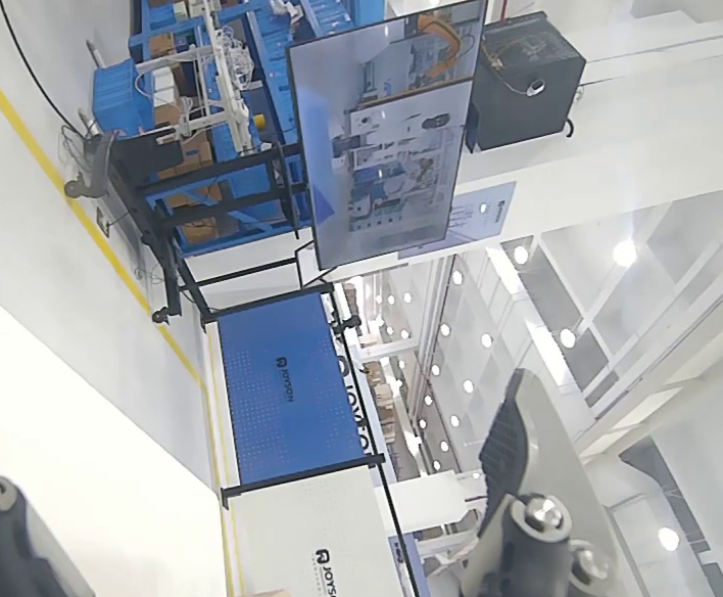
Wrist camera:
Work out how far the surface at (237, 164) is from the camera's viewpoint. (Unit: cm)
263 centimeters
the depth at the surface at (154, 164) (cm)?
250 centimeters
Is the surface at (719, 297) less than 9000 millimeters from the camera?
yes
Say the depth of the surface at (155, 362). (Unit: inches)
100 inches
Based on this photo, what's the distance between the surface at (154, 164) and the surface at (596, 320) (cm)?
457 centimeters
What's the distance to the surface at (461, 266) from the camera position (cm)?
628 centimeters
